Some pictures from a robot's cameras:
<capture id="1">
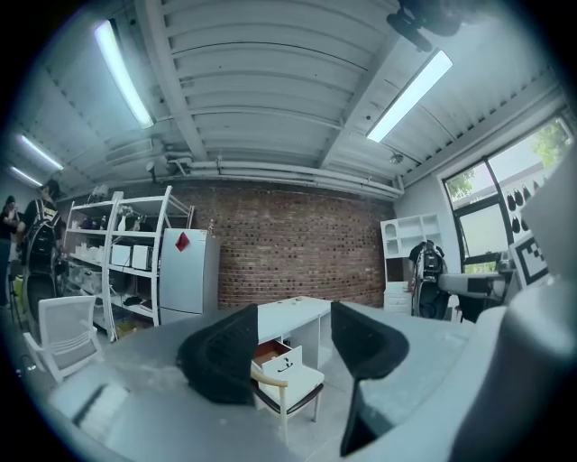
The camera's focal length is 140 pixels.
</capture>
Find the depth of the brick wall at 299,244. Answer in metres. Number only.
1.93
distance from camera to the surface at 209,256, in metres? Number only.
1.27
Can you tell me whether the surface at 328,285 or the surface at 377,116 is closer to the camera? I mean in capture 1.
surface at 377,116
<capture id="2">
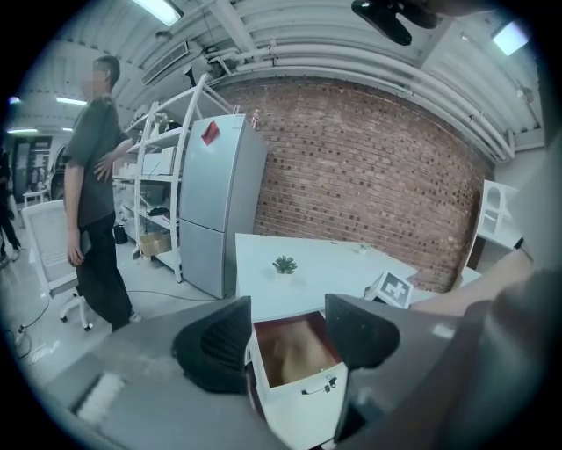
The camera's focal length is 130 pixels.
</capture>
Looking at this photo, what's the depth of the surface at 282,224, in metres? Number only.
1.35
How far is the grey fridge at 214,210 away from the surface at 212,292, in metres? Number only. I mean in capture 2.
0.72
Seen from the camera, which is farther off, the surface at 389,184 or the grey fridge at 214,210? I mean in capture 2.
surface at 389,184
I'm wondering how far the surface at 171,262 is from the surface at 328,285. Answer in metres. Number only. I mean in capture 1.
1.96
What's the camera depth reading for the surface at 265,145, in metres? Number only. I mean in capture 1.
1.71
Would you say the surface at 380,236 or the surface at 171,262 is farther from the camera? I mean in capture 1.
surface at 380,236
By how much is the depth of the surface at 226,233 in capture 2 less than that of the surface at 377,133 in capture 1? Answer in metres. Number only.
0.16
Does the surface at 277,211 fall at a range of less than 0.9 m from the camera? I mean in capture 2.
no
